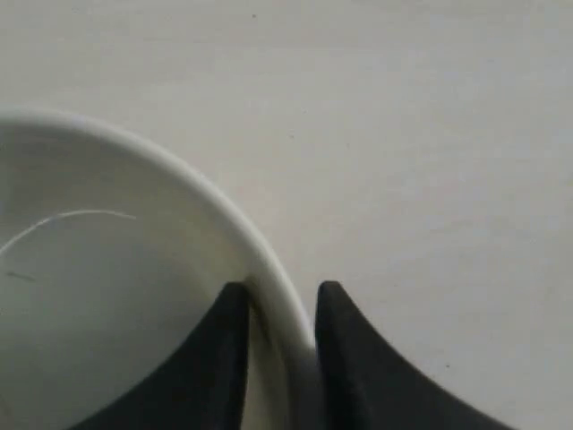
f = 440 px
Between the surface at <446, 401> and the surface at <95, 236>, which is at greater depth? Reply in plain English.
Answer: The surface at <95, 236>, I'd say.
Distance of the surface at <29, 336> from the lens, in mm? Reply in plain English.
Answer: It's about 125 mm away.
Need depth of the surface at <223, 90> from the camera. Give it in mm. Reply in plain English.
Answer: 138 mm or so.
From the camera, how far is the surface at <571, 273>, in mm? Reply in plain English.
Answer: Around 139 mm.
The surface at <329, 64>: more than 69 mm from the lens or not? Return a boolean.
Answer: True
